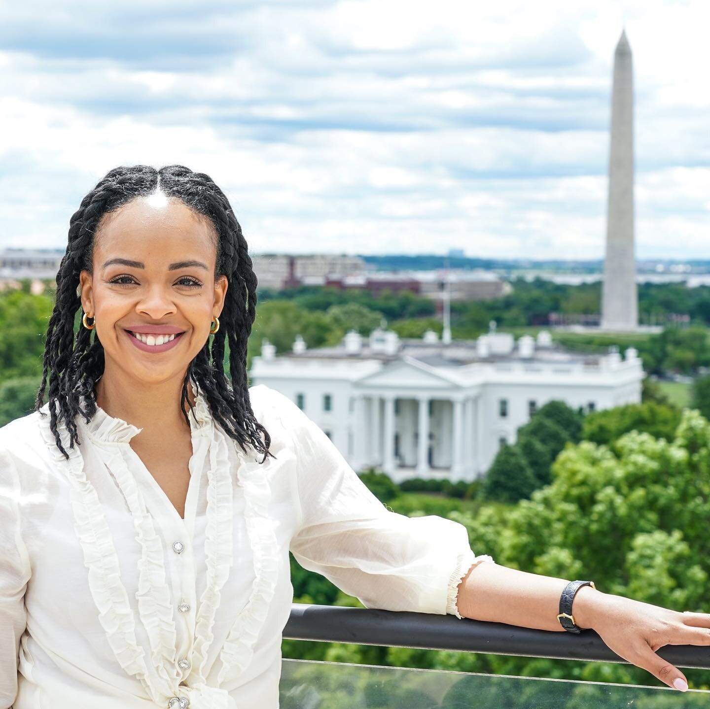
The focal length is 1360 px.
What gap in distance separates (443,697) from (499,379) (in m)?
58.1

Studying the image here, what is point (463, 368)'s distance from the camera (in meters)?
60.3

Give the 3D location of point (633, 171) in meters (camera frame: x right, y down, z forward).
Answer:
(11.62, -7.65, 56.69)

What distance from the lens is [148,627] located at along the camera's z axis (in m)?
2.36

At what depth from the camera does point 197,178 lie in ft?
8.30

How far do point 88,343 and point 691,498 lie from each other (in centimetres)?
2221

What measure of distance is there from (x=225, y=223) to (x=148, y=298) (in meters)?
0.24

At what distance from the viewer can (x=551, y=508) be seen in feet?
90.7

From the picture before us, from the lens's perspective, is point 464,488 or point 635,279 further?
point 635,279

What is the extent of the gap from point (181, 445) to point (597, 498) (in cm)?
2182

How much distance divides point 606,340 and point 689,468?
4979 cm

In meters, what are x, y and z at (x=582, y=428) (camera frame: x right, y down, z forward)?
(8.92, 2.92, 53.31)

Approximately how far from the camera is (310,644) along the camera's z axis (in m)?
22.1

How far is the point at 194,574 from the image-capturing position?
2.40 meters

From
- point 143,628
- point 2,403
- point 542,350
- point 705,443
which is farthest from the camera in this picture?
point 542,350

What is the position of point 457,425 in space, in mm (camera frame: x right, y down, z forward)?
(4534, 3146, 60250)

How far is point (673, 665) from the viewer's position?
263 cm

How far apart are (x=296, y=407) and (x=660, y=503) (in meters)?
21.8

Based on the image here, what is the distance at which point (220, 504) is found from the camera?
8.15ft

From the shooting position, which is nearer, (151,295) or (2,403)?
(151,295)

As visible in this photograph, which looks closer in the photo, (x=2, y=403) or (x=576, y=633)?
(x=576, y=633)

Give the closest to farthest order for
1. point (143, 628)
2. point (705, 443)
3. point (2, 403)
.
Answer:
point (143, 628) → point (705, 443) → point (2, 403)

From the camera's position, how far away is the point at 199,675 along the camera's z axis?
7.90 feet
